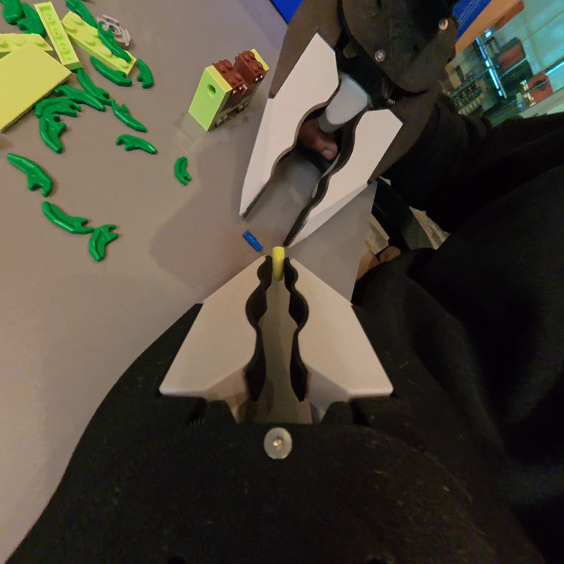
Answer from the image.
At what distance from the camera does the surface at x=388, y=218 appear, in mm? 370
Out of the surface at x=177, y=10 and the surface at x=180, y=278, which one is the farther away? surface at x=177, y=10
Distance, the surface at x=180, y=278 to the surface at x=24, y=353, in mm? 64
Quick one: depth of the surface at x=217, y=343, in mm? 78
